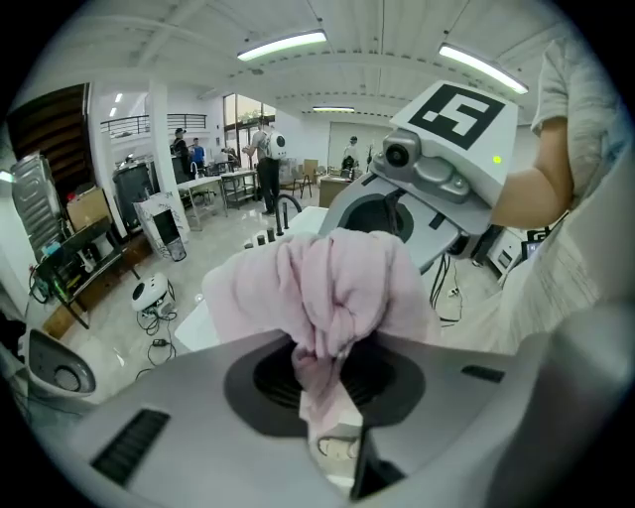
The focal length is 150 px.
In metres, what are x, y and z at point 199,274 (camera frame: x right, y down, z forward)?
(-1.329, 0.236, 1.414)

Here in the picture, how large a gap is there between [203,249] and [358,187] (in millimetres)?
2353

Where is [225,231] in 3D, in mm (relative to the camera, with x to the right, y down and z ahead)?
(-1559, -364, 2268)

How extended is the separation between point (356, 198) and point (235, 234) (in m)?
2.487

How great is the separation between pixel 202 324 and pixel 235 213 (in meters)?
3.079

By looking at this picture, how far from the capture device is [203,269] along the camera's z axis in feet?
4.884

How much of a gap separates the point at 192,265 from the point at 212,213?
6.374 ft

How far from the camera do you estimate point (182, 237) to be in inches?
70.14

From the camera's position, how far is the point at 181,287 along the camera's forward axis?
1.223 m

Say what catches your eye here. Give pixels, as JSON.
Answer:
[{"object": "cloth", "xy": [333, 299]}]

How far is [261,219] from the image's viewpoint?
106.92 inches

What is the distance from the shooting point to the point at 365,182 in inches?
4.99

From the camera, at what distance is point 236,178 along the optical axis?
9.287 feet

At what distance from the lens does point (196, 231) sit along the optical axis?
7.295 ft

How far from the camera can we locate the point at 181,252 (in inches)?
61.83
